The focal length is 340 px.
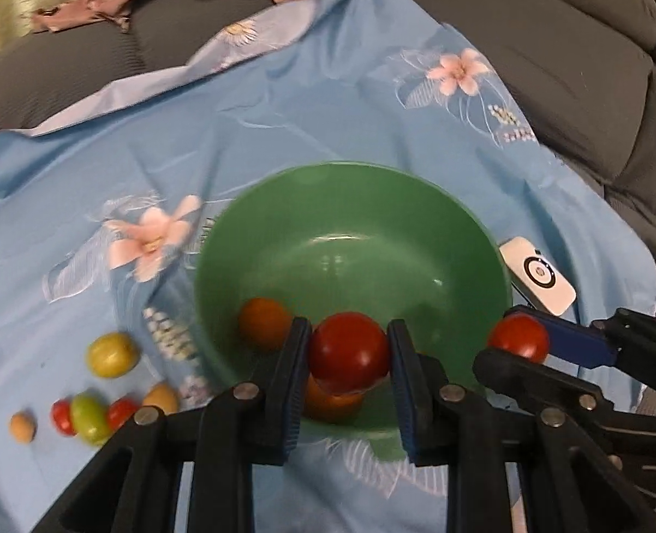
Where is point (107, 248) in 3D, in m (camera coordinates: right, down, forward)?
(-0.199, -0.013, 0.254)

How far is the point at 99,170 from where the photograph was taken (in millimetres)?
351

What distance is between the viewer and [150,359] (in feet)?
0.760

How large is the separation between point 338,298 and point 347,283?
0.054ft

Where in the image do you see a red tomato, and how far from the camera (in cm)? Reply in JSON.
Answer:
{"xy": [349, 348], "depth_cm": 10.4}

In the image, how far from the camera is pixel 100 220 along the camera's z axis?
0.305 metres

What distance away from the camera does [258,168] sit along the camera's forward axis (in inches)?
14.46

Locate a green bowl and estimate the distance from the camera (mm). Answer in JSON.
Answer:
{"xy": [353, 227], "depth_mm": 294}

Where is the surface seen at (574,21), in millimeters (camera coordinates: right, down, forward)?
(528, -529, 425)

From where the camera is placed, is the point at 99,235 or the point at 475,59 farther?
the point at 475,59

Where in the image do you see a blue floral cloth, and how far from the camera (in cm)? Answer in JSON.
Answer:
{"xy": [298, 107], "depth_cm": 46.2}

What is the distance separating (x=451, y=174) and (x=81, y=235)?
453mm

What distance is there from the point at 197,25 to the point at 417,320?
0.565 m

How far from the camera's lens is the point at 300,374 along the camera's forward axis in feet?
0.314

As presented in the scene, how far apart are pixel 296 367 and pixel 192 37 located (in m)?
0.576

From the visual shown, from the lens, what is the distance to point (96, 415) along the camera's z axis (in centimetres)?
18.0

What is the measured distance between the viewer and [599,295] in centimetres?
29.7

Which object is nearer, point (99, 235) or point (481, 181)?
point (99, 235)

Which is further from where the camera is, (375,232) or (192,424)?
(375,232)

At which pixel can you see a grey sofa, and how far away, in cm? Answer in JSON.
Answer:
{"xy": [598, 52], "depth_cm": 41.4}

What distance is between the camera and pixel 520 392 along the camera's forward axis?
100mm
